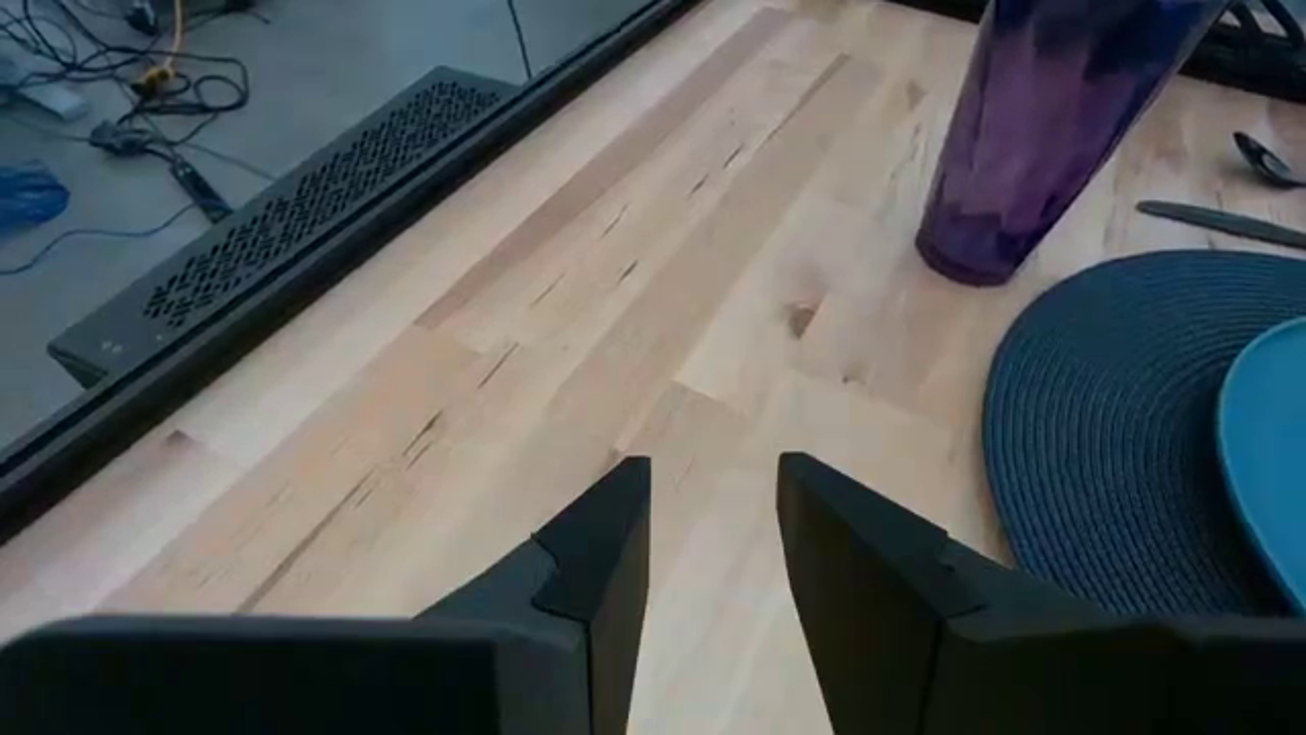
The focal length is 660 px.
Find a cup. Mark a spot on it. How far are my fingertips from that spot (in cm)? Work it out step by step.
Where the fingertips would meet: pixel (720, 490), depth ≈ 11.0 cm
Cup: pixel (1076, 60), depth ≈ 26.6 cm
Forward = object depth - fingertip depth = 26.6 - 11.0 = 15.6 cm
Right of the fingertips ≈ 16.0 cm
Down from the fingertips ≈ -14.7 cm
Distance = sqrt(forward^2 + right^2 + down^2) = sqrt(15.6^2 + 16.0^2 + (-14.7)^2) = 26.7 cm
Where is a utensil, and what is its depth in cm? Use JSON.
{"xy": [1272, 166], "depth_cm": 45.4}
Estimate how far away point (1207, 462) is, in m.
0.299
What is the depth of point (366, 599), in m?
0.249
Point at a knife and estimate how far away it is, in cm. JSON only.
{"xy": [1217, 221], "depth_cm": 41.9}
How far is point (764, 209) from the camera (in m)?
0.408
